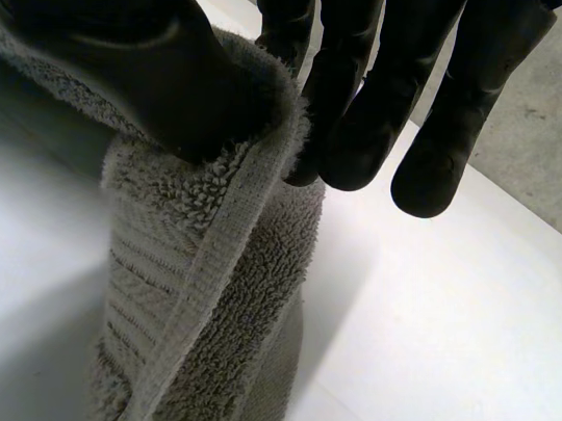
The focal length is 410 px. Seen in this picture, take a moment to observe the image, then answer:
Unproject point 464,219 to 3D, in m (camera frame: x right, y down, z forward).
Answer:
(0.191, 0.010, 0.419)

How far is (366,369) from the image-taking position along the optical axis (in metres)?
0.188

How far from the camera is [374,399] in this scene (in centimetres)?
17.7

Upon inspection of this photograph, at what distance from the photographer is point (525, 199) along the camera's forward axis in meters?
0.601

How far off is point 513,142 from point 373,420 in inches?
21.45

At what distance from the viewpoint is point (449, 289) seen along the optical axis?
0.277 meters

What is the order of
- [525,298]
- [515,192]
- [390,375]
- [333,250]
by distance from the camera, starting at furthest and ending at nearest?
[515,192]
[525,298]
[333,250]
[390,375]

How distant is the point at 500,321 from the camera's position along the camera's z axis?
27.7cm

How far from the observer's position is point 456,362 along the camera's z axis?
22.2 cm

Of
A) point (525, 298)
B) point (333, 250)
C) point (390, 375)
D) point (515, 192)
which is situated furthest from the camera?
point (515, 192)

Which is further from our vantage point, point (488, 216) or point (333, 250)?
point (488, 216)

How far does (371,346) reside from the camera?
0.658ft

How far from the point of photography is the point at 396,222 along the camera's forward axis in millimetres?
321

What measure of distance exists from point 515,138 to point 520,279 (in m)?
0.302

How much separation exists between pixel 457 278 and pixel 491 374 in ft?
0.272

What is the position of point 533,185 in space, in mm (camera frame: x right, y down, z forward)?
(373, -37, 591)

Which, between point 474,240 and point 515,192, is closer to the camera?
point 474,240

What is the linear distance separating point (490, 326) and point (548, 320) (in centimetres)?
9.8

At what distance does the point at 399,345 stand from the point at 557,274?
12.53 inches

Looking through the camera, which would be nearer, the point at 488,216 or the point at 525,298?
the point at 525,298

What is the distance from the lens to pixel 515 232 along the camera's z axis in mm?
474

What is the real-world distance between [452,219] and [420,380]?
235 millimetres

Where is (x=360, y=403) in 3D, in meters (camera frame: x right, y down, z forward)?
(0.034, 0.083, 0.172)
